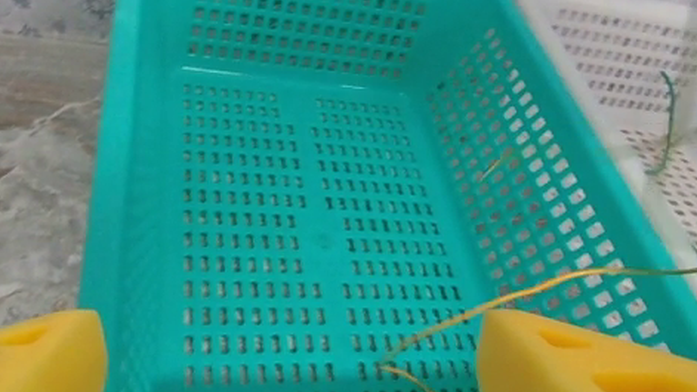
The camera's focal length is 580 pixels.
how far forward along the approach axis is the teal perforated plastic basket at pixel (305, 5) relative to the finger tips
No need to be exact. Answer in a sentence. The gripper's remaining advance to be level with the teal perforated plastic basket at pixel (305, 5) is 34 cm.
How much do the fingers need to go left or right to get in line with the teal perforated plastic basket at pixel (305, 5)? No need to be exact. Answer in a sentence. Centering the tool tip on the teal perforated plastic basket at pixel (305, 5) calls for a sideways translation of 1 cm right.
